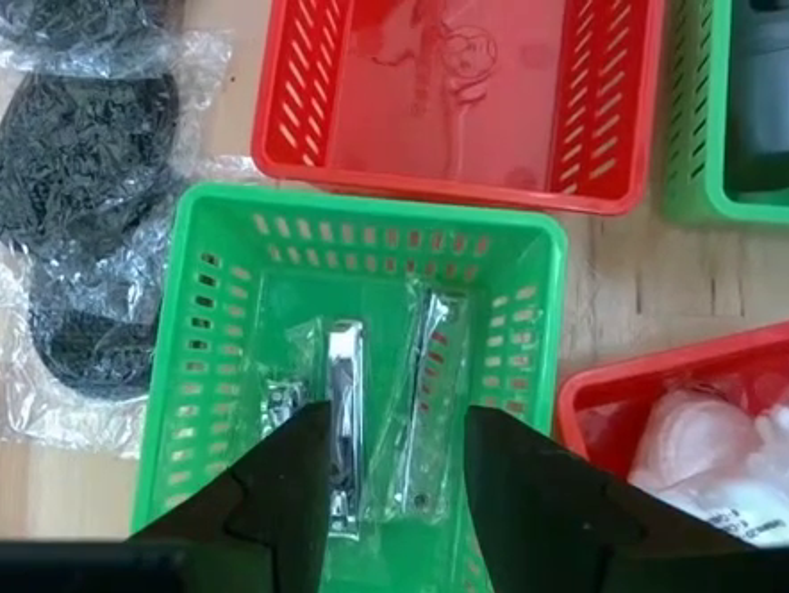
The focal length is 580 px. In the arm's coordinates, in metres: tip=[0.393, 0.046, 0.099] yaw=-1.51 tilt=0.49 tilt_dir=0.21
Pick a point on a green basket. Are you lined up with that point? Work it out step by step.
Green basket: pixel (290, 258)
Where the gripper would land: (395, 410)
Gap right in the picture ≈ -0.037 m
Gap up in the picture ≈ 0.054 m
Picture right, in the arm's axes = (cos(yaw), sin(yaw)) = (cos(-1.51), sin(-1.51)) = (0.061, -0.998)
Picture up, in the arm's axes = (-sin(yaw), cos(yaw)) = (0.998, 0.061)
Move = gap right * picture right + gap up * picture up = -0.037 * (0.061, -0.998) + 0.054 * (0.998, 0.061) = (0.052, 0.040) m
New position = tip + move = (0.393, 0.046) + (0.052, 0.040) = (0.445, 0.086) m
Distance to move = sqrt(0.052^2 + 0.040^2) = 0.066 m
Lined up (within 0.02 m)? 0.066 >= 0.02, so no
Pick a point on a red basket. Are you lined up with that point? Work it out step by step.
Red basket: pixel (472, 100)
Where the gripper would land: (395, 410)
Gap right in the picture ≈ 0.031 m
Gap up in the picture ≈ 0.118 m
Picture right, in the arm's axes = (cos(yaw), sin(yaw)) = (cos(-1.51), sin(-1.51)) = (0.061, -0.998)
Picture up, in the arm's axes = (-sin(yaw), cos(yaw)) = (0.998, 0.061)
Move = gap right * picture right + gap up * picture up = 0.031 * (0.061, -0.998) + 0.118 * (0.998, 0.061) = (0.120, -0.024) m
New position = tip + move = (0.393, 0.046) + (0.120, -0.024) = (0.513, 0.022) m
Distance to move = sqrt(0.120^2 + (-0.024)^2) = 0.122 m
Lined up (within 0.02 m)? 0.122 >= 0.02, so no
